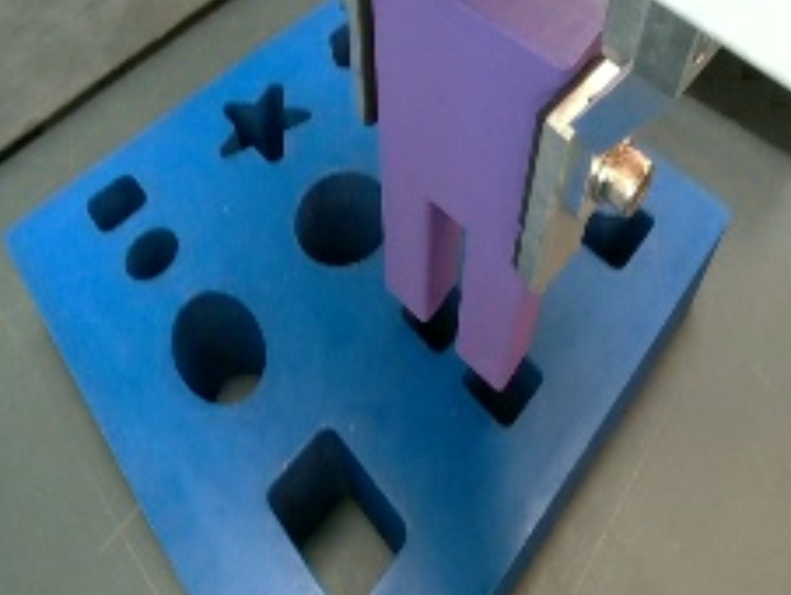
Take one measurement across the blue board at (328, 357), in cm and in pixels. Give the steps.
Physical span ≈ 23.5 cm
Edge pixels: (65, 193), (558, 500)
Span in pixels = √((558 - 65)² + (500 - 193)²) = 581 px
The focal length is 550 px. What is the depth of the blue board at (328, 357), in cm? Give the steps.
Distance from the camera = focal length · physical span / span in pixels = 550 · 23.5 / 581 = 22.2 cm
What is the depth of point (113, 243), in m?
0.24
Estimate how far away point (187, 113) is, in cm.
27.5
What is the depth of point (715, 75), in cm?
33.3
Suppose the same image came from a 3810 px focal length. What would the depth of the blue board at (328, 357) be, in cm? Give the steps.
Distance from the camera = focal length · physical span / span in pixels = 3810 · 23.5 / 581 = 154.1 cm
